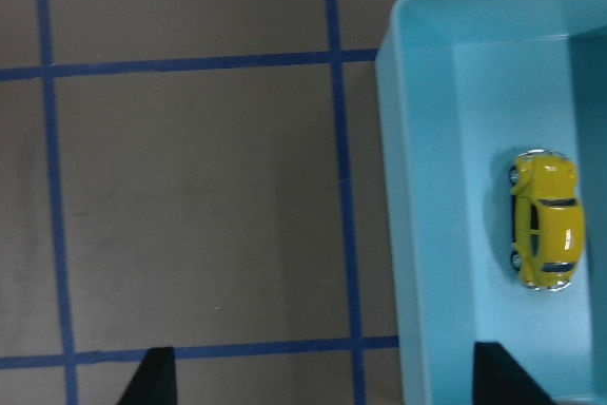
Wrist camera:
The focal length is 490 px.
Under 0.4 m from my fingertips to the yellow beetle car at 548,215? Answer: yes
